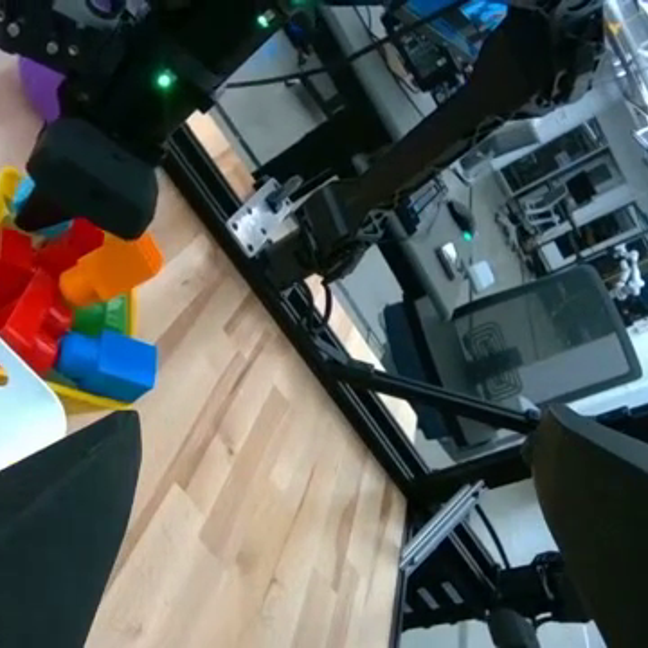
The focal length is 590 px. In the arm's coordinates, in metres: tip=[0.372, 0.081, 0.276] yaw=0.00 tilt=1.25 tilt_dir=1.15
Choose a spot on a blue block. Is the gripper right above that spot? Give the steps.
Blue block: at (107, 362)
Going straight down, the gripper lands: left of the picture
Offset right in the picture ≈ 0.068 m
Offset up in the picture ≈ 0.156 m
Picture right, in the arm's axes = (cos(yaw), sin(yaw)) = (cos(0.00), sin(0.00)) = (1.000, 0.000)
Picture up, in the arm's axes = (-sin(yaw), cos(yaw)) = (0.000, 1.000)
Move = offset right * picture right + offset up * picture up = 0.068 * (1.000, 0.000) + 0.156 * (0.000, 1.000) = (0.068, 0.156) m
Goal = tip + move = (0.372, 0.081) + (0.068, 0.156) = (0.440, 0.237) m
Distance to move = sqrt(0.068^2 + 0.156^2) = 0.170 m
Lined up (within 0.02 m)? 0.170 >= 0.02, so no
